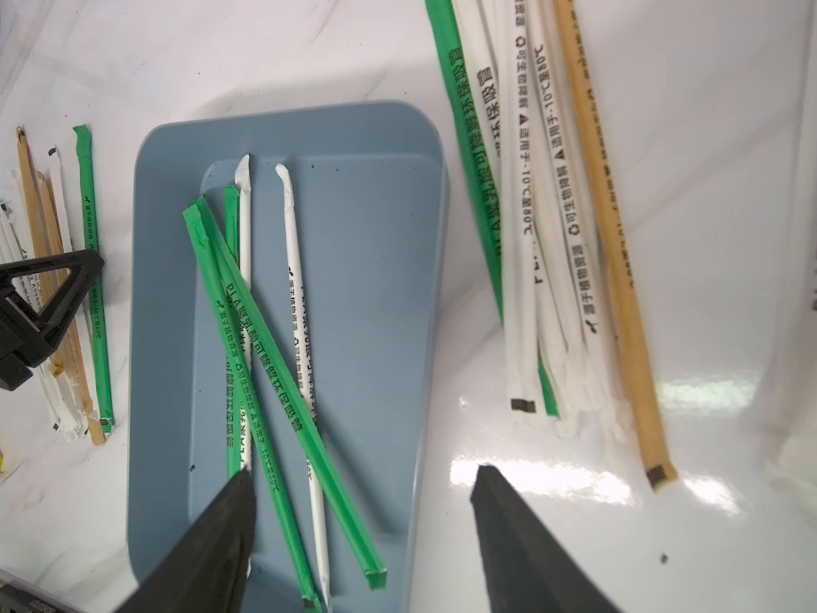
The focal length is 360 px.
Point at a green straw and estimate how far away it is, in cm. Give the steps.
Position in the image: (272, 362)
Endpoints: (191, 207), (383, 587)
Apparent size = sqrt((383 - 191)^2 + (587 - 207)^2) = 426 px
Physical size: about 22.6 cm
Distance = focal length * physical size / apparent size = 360 * 22.6 / 426 = 19.1 cm
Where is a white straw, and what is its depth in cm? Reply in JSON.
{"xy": [304, 364], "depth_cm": 20.5}
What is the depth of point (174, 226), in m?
0.236
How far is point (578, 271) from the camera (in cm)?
14.9
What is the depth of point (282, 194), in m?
0.214
